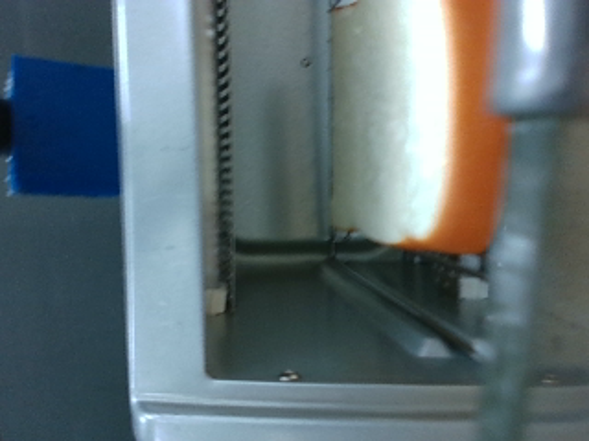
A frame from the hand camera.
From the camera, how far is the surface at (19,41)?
49.1 cm
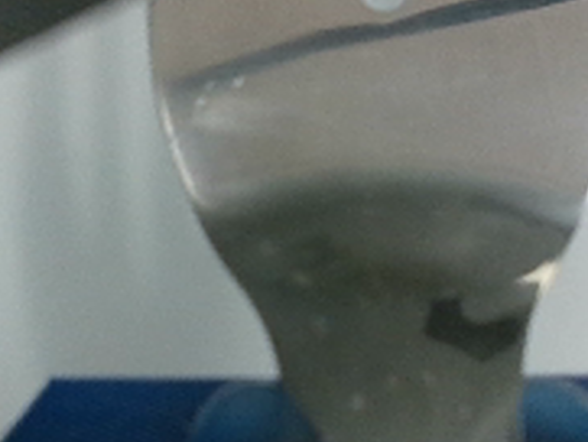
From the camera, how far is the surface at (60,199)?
18.2 cm
